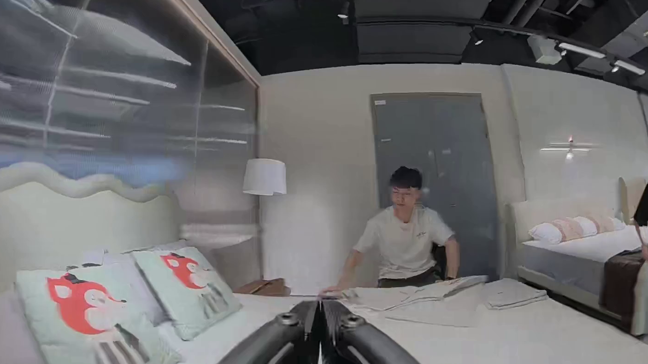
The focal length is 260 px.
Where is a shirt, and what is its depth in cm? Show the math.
Pixel: (404, 244)
Edge pixels: (380, 262), (435, 212)
Size in pixels = √((435 - 380)² + (262 - 212)²) = 74 px
Real size ≈ 48.3 cm
Depth = focal length · real size / size in pixels = 260 · 48.3 / 74 = 169.7 cm
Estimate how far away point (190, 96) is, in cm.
177.2
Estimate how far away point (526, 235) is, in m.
2.348
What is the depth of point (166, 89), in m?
1.480
